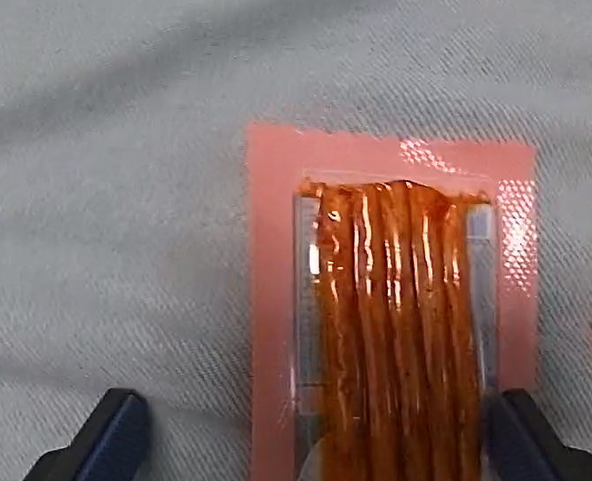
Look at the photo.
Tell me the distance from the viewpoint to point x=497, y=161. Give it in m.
Looks like 0.115 meters.
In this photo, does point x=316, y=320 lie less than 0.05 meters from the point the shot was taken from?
Nope
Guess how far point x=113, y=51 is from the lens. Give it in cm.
Looks like 12.2 centimeters.
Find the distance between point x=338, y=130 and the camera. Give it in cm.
11.7 centimeters, roughly.
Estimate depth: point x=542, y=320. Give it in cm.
That's 10.9 centimeters.
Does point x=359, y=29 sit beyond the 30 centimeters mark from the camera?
Nope
